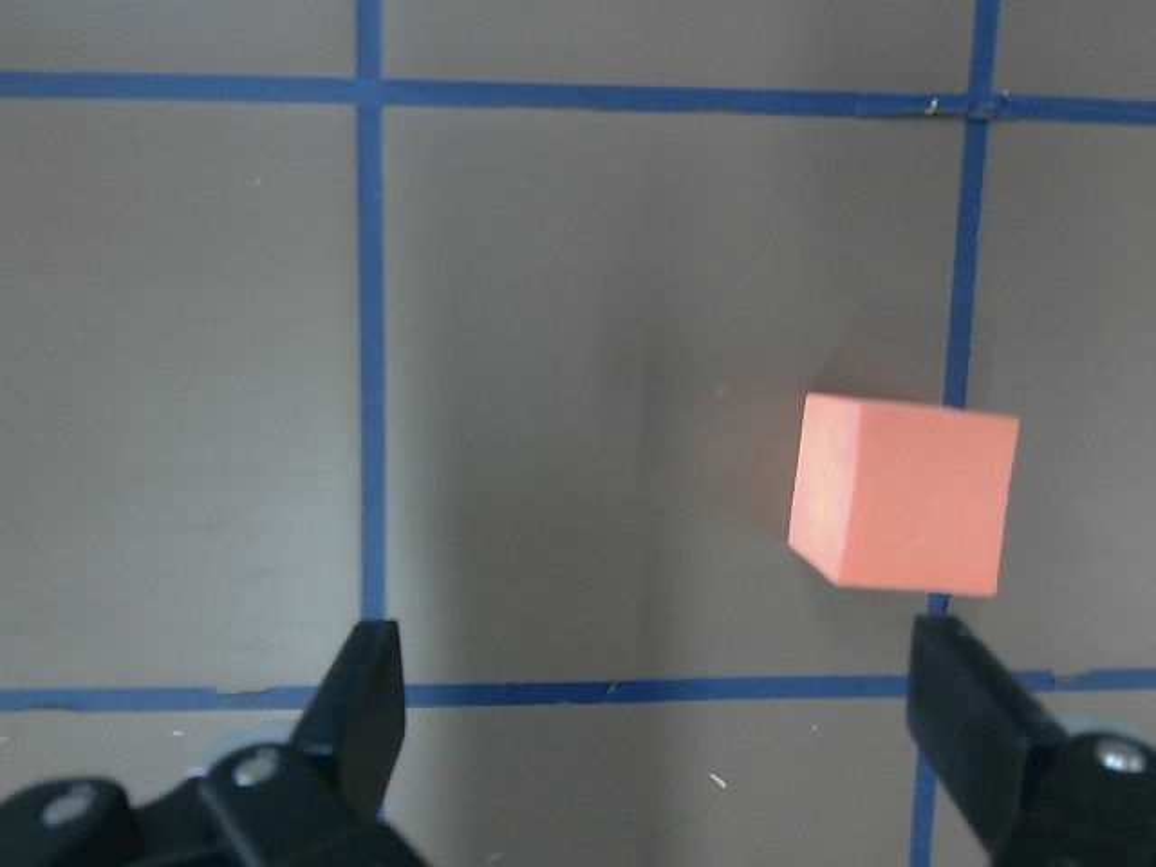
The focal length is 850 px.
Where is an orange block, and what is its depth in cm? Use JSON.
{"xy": [900, 483], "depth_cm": 28.8}
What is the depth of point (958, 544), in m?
0.292
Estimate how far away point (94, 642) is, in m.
0.337
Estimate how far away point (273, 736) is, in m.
0.340
